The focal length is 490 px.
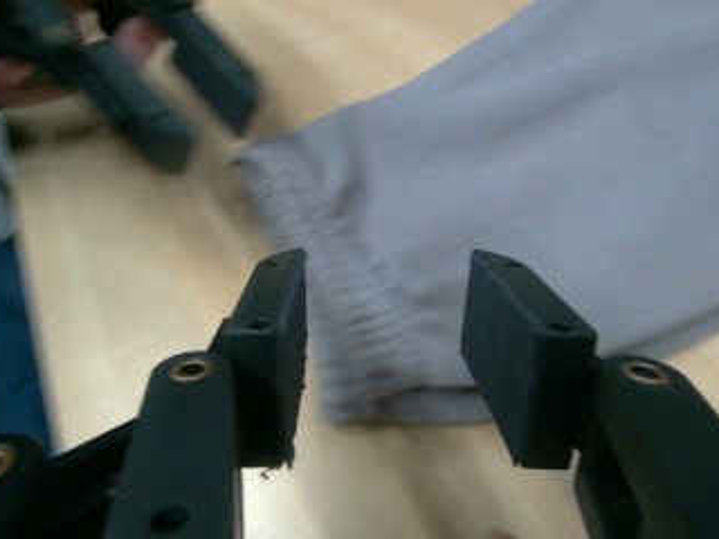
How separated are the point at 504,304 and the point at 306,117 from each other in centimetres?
18.9

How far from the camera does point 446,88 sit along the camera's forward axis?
0.242 metres

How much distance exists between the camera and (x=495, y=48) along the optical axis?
0.848 ft

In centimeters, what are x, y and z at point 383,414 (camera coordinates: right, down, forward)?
(0.7, 4.3, 14.5)

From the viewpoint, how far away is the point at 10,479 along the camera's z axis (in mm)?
51

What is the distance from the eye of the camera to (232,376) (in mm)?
68

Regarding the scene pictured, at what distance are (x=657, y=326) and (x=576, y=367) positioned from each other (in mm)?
108

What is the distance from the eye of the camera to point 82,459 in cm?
5.9

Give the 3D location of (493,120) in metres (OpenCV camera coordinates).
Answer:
(0.060, -0.067, 0.221)

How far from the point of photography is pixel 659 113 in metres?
0.218

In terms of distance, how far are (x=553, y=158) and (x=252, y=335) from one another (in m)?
0.179

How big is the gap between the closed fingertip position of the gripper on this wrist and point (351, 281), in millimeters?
53

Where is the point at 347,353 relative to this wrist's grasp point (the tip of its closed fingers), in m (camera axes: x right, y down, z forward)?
(-0.008, 0.019, 0.034)

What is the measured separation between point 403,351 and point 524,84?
154 mm

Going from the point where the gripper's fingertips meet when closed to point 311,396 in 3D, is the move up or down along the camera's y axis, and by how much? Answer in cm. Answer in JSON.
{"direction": "down", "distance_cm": 3.4}

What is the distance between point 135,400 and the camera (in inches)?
6.42

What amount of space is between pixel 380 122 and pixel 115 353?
15.2 cm

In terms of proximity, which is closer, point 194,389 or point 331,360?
point 194,389

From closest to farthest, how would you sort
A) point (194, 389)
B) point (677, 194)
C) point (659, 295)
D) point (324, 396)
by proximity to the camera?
point (194, 389)
point (324, 396)
point (659, 295)
point (677, 194)

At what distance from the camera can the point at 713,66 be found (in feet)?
0.762

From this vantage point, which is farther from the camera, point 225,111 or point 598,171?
point 598,171

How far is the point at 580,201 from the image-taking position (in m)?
0.193

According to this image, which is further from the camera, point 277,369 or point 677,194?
point 677,194

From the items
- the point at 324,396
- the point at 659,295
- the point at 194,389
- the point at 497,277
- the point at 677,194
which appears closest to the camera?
the point at 194,389

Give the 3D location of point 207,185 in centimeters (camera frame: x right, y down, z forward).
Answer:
(-7.1, -3.9, 22.4)

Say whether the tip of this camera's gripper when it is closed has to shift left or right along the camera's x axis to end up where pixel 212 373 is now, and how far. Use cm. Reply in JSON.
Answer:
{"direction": "left", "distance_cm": 2.4}
